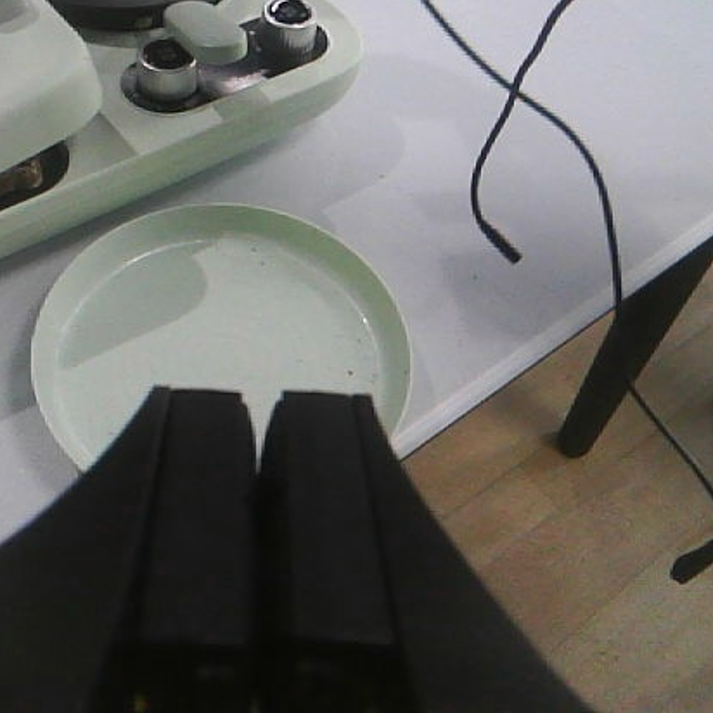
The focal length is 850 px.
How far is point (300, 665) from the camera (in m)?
0.070
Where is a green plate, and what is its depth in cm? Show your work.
Position in the image: (244, 298)
Edge pixels: (31, 350), (395, 305)
Apparent span = √((395 − 31)² + (350 − 305)²) = 367 px
True span ≈ 18.4 cm
Distance from the camera = focal length × true span / apparent span = 850 × 18.4 / 367 = 42.6 cm
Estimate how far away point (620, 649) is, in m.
1.117
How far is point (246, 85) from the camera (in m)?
0.482
